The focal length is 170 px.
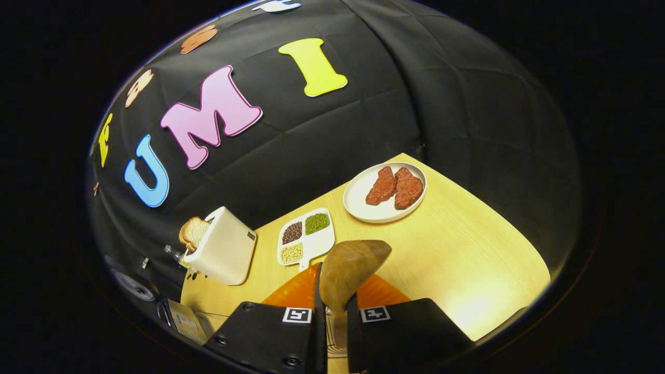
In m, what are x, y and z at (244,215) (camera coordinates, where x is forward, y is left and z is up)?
(0.647, 0.396, -0.120)

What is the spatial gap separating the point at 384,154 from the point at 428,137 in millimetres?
247

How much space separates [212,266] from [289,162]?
1.562ft

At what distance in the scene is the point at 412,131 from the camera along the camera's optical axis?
662 mm

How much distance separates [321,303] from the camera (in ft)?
0.27

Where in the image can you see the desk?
(467,259)

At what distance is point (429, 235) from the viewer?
0.26 meters

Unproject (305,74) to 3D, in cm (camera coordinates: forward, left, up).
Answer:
(44.3, 10.2, 47.6)

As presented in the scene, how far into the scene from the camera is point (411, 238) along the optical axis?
10.69 inches

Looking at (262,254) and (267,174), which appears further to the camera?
(267,174)

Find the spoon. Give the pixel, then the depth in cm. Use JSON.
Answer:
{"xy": [347, 270], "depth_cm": 8.1}

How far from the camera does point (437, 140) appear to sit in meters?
0.62

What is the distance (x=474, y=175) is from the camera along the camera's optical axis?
56.3 cm

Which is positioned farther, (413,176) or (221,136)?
(221,136)

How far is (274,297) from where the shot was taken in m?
0.08

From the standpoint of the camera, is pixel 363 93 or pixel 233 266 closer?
pixel 233 266

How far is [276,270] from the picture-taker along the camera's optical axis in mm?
346

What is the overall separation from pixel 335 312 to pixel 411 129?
2.604 feet

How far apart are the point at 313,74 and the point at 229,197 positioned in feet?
2.09
